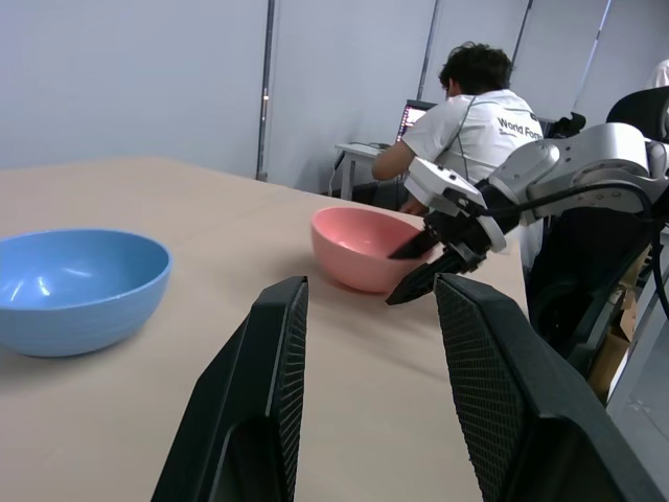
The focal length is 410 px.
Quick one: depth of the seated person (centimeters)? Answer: Roughly 105.4 centimetres
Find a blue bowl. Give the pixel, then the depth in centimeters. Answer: column 73, row 281, 32.9 centimetres
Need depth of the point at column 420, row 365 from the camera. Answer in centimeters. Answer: Roughly 30.9 centimetres
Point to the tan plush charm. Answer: There isn't a tan plush charm in this view.
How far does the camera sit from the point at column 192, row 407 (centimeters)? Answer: Roughly 6.3 centimetres
